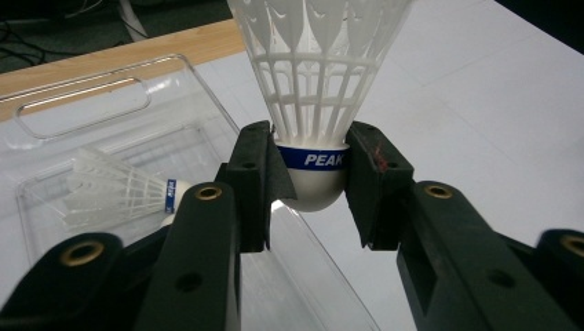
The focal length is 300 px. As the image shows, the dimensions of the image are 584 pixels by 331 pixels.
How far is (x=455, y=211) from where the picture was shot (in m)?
0.070

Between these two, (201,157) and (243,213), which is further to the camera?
(201,157)

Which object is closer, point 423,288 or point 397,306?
point 423,288

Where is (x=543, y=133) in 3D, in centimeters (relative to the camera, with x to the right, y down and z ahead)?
(28.6, -3.7, 33.8)

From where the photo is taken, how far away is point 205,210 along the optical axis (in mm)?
70

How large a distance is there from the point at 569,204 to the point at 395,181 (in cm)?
31.5

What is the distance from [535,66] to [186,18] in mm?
1497

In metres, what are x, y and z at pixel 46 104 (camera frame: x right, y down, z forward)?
(-0.241, -0.060, 0.290)

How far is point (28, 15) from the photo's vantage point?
1.327 metres

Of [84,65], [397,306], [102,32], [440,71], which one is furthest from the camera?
[102,32]

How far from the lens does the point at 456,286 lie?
54mm

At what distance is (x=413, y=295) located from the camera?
7.5 centimetres

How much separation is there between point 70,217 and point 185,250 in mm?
165

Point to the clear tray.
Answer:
(83, 111)

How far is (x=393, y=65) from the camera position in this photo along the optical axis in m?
0.380

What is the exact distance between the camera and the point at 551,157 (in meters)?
0.318

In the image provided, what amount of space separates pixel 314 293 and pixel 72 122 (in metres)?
0.269

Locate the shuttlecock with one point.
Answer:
(316, 104)

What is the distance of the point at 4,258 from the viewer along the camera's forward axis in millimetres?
208
